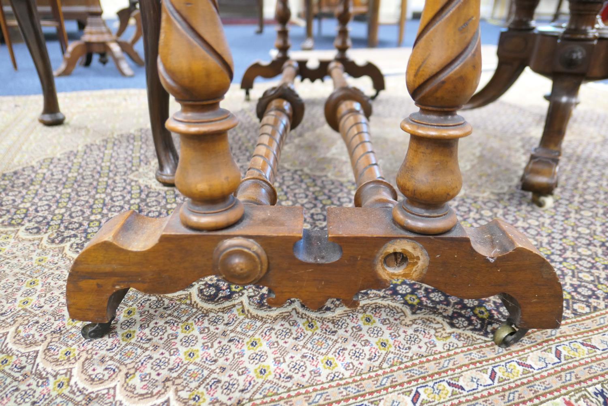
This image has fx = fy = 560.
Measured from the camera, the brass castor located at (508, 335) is 56.3 centimeters away.
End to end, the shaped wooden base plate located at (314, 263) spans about 46.5 centimeters.
